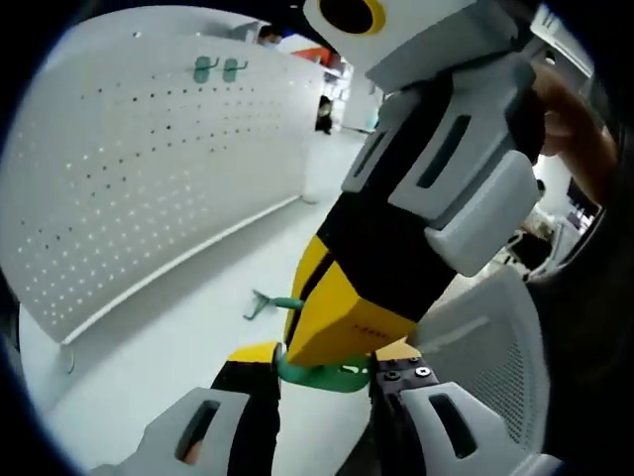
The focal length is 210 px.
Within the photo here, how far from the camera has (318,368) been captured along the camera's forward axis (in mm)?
79

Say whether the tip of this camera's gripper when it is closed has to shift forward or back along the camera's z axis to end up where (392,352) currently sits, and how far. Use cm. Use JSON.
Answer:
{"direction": "back", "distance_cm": 3.9}

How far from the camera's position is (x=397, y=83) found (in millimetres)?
72

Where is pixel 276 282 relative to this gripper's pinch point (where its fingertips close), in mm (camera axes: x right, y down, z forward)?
(-66, 13, 206)

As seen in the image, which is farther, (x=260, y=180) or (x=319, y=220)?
(x=319, y=220)

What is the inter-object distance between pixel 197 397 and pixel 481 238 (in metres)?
0.091

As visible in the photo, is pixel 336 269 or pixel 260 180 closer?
pixel 336 269

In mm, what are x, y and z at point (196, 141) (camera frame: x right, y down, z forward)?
(-188, -155, 255)

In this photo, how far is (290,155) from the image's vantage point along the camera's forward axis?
47.1 cm

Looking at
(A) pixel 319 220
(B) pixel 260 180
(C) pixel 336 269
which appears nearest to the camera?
(C) pixel 336 269

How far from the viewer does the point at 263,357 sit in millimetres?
83

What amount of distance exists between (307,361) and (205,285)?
29.5 centimetres

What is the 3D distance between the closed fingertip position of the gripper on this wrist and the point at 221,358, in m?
0.175

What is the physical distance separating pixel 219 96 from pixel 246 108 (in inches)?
2.47

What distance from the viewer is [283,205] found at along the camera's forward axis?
536 mm

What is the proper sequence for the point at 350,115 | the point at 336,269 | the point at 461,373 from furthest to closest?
the point at 350,115 → the point at 461,373 → the point at 336,269

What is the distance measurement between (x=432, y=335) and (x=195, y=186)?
43.0cm

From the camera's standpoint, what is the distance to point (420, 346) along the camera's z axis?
0.830ft

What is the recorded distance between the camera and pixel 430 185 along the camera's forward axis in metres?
0.045

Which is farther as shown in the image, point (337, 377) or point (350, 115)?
point (350, 115)

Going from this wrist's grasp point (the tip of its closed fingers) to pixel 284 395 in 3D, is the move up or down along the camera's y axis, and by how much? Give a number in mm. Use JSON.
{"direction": "down", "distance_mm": 123}

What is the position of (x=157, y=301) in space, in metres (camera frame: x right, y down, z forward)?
(-0.253, 0.092, 0.246)

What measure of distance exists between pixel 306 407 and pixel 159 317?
0.773 feet

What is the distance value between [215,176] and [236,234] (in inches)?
5.30

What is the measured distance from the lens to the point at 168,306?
247 mm

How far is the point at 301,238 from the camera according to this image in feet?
1.423

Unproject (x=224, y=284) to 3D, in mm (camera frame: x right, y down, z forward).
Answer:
(-152, 66, 307)
